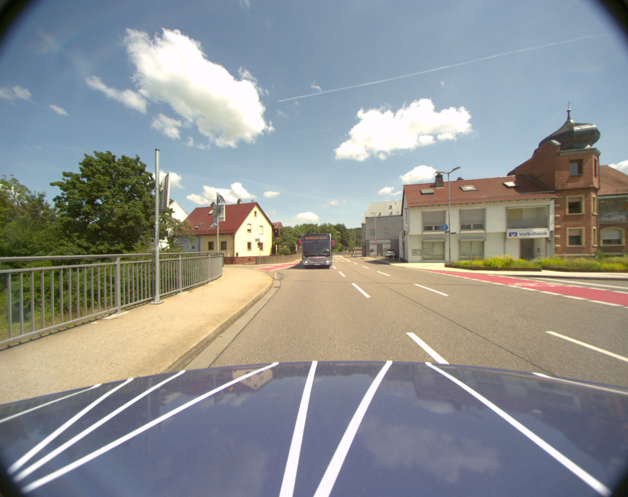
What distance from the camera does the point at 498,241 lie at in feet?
70.5

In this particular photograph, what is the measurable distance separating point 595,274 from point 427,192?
14777 mm

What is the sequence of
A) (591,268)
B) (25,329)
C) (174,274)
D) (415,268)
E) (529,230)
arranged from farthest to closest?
(529,230), (415,268), (591,268), (174,274), (25,329)

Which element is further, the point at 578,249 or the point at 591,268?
the point at 578,249

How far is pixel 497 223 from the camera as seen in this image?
21.2 m

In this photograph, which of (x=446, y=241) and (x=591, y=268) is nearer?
(x=591, y=268)

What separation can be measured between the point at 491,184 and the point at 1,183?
5571 cm

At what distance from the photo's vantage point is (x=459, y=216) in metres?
22.1

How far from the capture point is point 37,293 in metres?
3.48

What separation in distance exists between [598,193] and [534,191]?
6507mm

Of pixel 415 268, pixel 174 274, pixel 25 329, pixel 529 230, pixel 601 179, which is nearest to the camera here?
pixel 25 329

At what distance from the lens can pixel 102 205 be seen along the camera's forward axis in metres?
19.1

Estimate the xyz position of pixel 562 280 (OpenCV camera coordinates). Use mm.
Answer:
(11995, 1433, 10690)

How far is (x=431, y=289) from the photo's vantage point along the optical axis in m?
8.81

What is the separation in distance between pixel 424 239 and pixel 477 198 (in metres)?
6.17

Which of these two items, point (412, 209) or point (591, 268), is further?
point (412, 209)

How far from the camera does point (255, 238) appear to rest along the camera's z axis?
111 ft

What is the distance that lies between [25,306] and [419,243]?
83.5ft

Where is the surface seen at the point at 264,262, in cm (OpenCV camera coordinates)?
(-658, 153, 2864)

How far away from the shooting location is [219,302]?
6.52 m

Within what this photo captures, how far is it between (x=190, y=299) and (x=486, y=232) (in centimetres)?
2532

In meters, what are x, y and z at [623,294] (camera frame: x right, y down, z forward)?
(10.13, 1.44, 7.24)

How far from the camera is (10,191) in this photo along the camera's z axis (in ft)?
89.3
